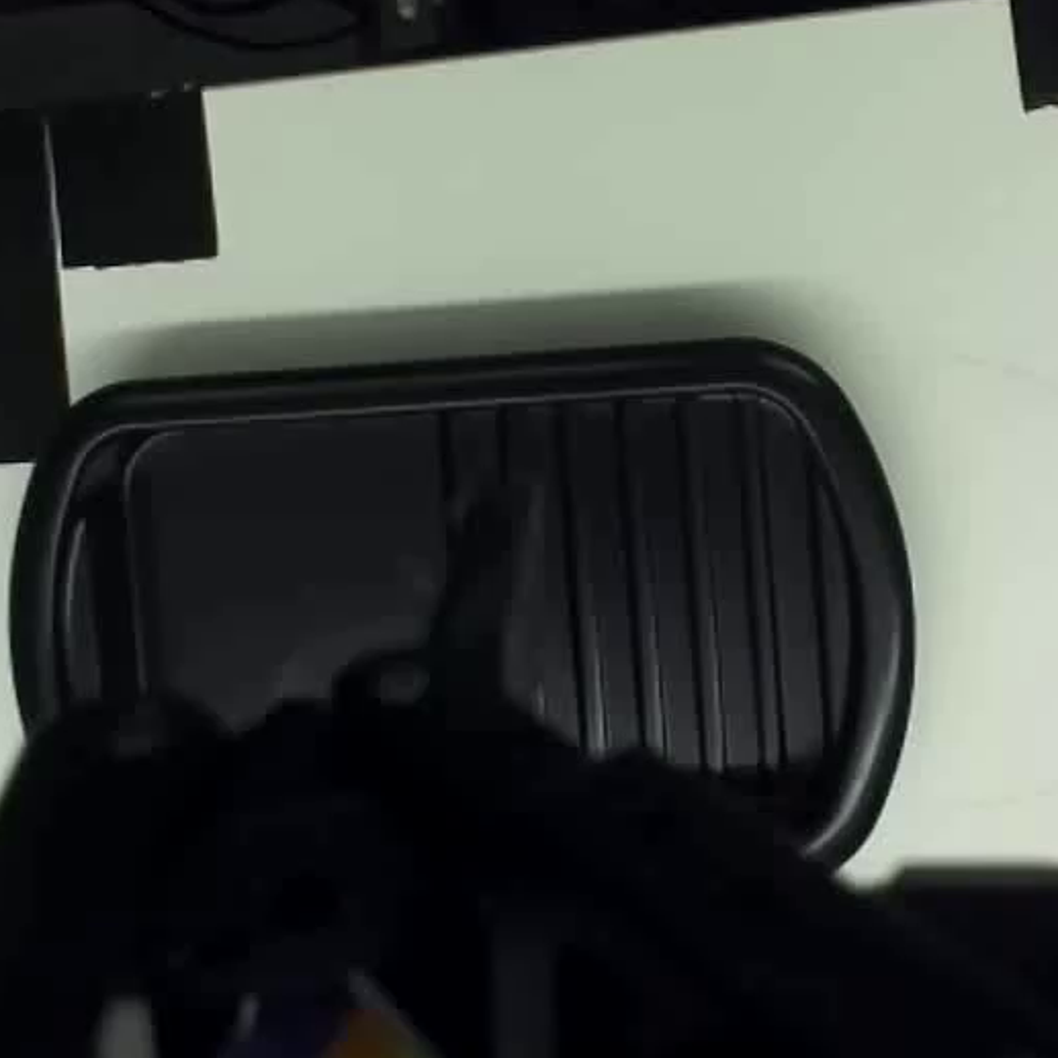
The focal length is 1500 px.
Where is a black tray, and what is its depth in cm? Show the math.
Location: (246, 504)
Endpoints: (35, 473), (911, 622)
Span in pixels = √((911 - 35)² + (622 - 473)²) = 889 px
True span ≈ 25.8 cm
Depth = focal length × true span / span in pixels = 1500 × 25.8 / 889 = 43.5 cm
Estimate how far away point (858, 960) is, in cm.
7.9
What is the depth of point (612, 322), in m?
0.448
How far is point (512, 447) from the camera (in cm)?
44.7
